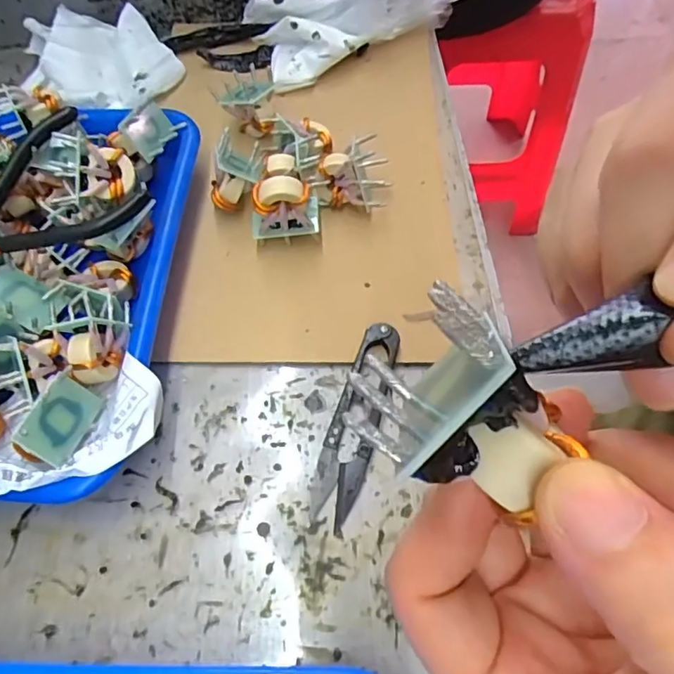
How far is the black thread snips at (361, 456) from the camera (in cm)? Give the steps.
Endpoints: (393, 326), (334, 531)
Actual size ≈ 10.5 cm
Apparent size = √((393 − 334)² + (531 − 326)²) = 213 px
Focal length ≈ 550 px
Distance = focal length × actual size / apparent size = 550 × 10.5 / 213 = 27.1 cm
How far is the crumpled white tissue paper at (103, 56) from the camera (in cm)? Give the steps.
Endpoints: (30, 74), (185, 74)
Actual size ≈ 11.6 cm
Apparent size = 185 − 30 = 155 px
Distance = focal length × actual size / apparent size = 550 × 11.6 / 155 = 41.2 cm
